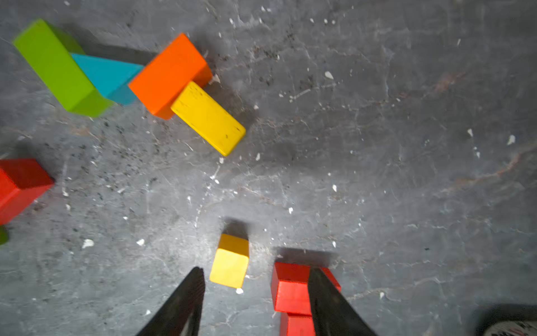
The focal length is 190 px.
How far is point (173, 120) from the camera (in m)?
0.181
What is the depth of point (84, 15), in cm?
16.9
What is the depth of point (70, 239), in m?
0.187
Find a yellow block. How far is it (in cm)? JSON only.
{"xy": [194, 106], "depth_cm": 15.4}
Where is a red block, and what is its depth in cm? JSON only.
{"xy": [289, 274], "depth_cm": 18.2}
